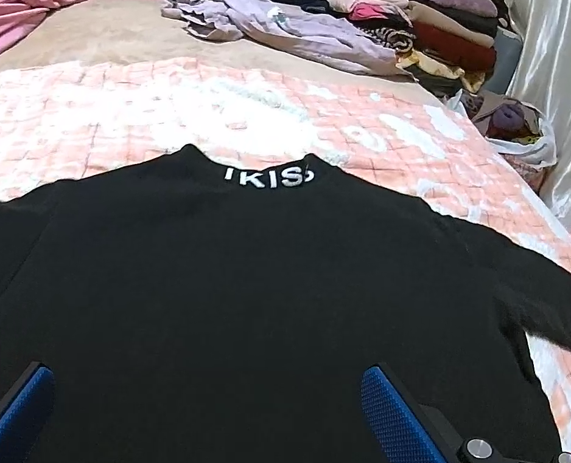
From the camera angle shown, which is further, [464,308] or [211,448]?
[464,308]

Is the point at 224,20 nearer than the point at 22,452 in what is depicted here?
No

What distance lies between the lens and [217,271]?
0.25 m

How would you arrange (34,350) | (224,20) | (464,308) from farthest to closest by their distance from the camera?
(224,20) → (464,308) → (34,350)

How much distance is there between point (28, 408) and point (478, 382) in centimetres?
29.0

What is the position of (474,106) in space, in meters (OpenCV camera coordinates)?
(0.888, -0.576, 1.499)

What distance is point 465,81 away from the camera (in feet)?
5.39

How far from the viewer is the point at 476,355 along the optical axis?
0.869 feet

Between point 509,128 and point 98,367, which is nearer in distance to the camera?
point 98,367

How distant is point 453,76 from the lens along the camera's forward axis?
161.1 cm

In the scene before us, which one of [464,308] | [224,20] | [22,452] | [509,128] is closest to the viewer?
[22,452]

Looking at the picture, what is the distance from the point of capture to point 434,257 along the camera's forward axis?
1.092 feet

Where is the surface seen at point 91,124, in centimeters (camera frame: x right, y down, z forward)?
(-21.9, -13.1, 38.4)

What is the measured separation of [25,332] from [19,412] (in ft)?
0.41

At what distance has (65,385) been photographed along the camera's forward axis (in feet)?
0.54

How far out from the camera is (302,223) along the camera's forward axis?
12.50 inches

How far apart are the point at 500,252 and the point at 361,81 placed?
0.54 metres

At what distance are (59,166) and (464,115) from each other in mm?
1610

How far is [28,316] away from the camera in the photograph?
17.7 cm

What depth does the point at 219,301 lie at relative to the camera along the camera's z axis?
0.760 ft

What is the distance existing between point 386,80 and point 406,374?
79.6cm

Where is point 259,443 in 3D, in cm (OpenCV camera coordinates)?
(-1.0, 11.2, 17.7)

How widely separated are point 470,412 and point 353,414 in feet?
0.33
